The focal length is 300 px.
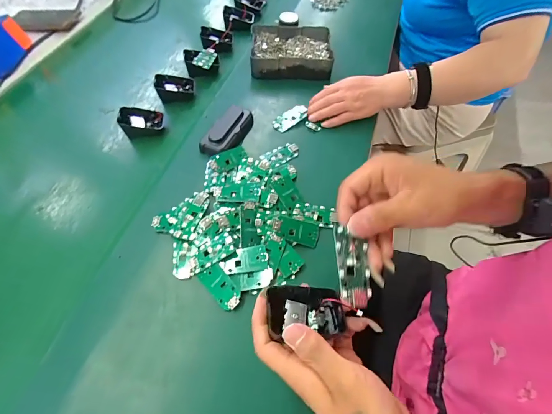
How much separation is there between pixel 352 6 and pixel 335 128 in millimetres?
464

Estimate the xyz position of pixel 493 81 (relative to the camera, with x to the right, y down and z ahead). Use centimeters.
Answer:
(35.3, -20.5, 47.0)

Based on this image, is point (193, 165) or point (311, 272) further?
point (193, 165)

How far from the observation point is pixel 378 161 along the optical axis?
262mm

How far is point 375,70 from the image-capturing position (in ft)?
2.792

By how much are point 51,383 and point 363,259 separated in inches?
14.13

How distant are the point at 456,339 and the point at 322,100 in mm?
399

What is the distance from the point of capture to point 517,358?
258mm

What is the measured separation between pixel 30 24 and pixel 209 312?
0.910m

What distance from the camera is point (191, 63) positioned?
571 millimetres

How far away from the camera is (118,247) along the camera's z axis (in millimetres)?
413

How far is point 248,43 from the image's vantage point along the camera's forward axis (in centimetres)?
67.4

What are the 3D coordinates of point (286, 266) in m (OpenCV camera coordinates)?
(0.013, 0.076, 0.390)

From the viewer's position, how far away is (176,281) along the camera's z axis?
1.255ft

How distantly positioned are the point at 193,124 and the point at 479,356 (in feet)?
1.696

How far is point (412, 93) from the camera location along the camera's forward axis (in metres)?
0.488

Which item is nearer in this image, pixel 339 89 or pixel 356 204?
pixel 356 204

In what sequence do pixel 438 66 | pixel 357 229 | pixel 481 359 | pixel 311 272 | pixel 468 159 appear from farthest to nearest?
pixel 468 159, pixel 438 66, pixel 311 272, pixel 481 359, pixel 357 229

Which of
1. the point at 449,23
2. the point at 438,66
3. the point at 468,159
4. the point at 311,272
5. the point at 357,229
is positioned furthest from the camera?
the point at 468,159

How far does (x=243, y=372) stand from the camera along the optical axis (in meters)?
0.363

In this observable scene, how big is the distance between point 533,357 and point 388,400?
0.418 ft

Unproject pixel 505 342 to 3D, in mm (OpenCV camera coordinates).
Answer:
(210, 124, 280)

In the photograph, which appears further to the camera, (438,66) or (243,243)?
(438,66)
